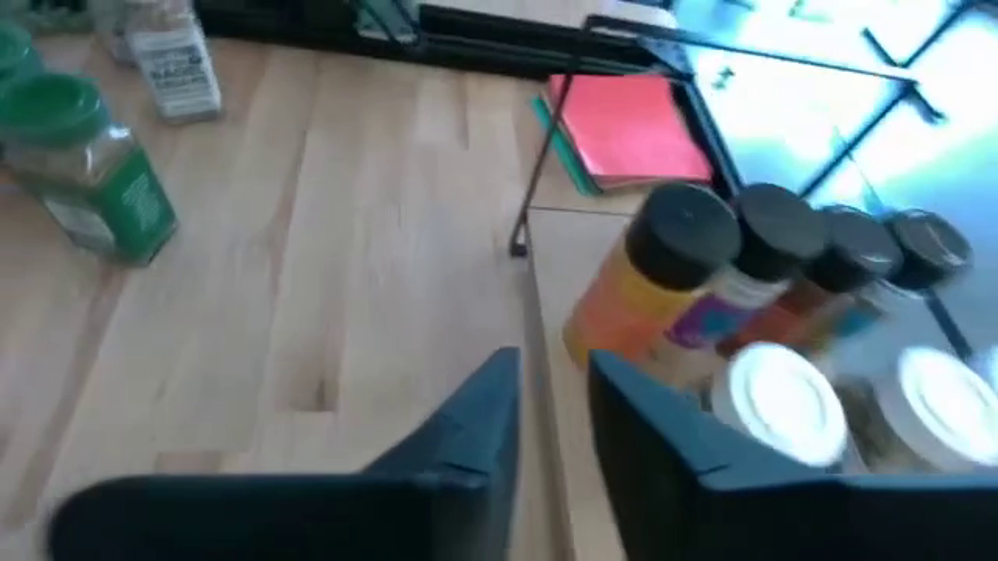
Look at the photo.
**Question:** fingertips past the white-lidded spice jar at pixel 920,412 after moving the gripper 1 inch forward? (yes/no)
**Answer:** No

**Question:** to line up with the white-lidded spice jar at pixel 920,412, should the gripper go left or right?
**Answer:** Right

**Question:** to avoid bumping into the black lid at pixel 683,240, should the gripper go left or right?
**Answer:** Left

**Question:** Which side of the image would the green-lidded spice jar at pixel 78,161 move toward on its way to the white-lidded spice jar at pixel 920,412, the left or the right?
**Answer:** Right

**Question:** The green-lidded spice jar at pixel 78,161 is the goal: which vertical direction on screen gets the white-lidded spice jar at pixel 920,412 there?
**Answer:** Up

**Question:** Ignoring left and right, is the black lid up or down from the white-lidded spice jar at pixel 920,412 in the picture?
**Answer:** Up

